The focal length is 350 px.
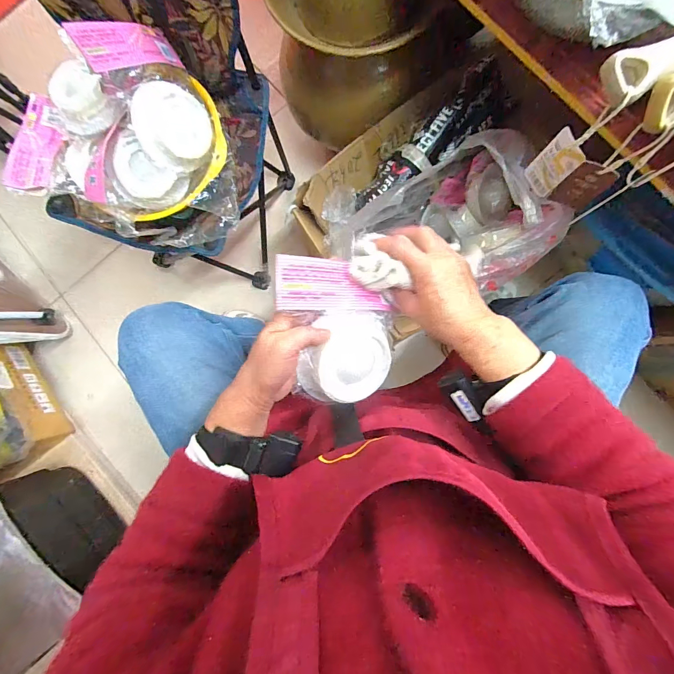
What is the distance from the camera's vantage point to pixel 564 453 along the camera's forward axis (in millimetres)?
279

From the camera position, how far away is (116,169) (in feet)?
1.73

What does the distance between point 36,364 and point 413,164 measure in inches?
39.23

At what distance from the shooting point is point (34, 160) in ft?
1.72

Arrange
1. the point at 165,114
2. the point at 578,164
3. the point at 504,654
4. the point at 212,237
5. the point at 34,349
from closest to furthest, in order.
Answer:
1. the point at 504,654
2. the point at 578,164
3. the point at 165,114
4. the point at 212,237
5. the point at 34,349

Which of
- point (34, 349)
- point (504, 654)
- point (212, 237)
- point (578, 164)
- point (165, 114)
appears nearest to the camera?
point (504, 654)

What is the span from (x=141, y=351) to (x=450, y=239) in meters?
0.59

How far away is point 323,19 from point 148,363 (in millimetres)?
646

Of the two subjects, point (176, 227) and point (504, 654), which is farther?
point (176, 227)

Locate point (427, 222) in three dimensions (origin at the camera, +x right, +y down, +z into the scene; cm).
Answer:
(18.8, -23.9, 72.7)

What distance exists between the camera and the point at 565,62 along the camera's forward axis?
41.5cm

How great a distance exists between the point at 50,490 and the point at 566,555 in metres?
0.99

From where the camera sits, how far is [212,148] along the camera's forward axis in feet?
1.83

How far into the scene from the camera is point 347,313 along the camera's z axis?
36.6 cm

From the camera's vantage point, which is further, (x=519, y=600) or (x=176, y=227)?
(x=176, y=227)

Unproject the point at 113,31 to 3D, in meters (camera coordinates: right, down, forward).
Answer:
(-0.286, -0.390, 0.446)

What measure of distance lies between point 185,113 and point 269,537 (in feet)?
1.82

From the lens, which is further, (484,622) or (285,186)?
(285,186)

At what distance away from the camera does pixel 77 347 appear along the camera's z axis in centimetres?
92.4

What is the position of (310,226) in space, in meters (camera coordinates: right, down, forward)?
(-0.050, -0.208, 0.658)

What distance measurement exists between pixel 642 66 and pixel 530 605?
357mm

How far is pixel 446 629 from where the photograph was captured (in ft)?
0.52

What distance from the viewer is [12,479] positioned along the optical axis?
0.72m
